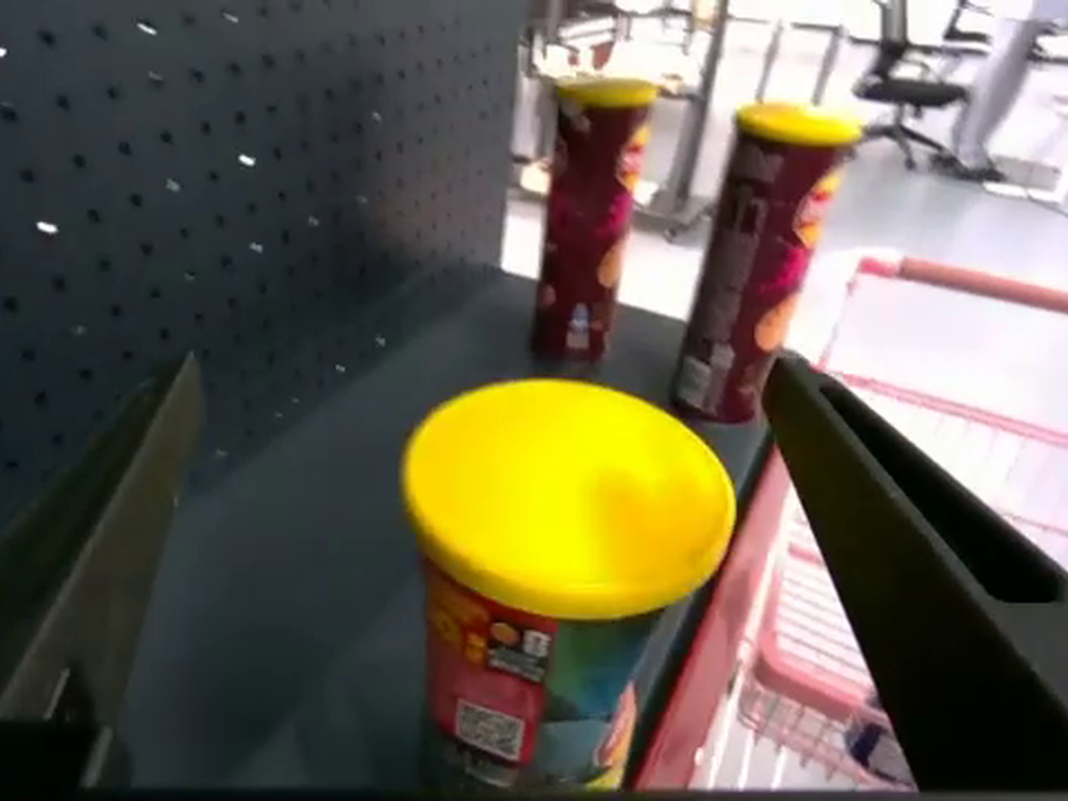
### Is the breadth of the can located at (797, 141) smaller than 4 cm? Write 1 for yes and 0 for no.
0

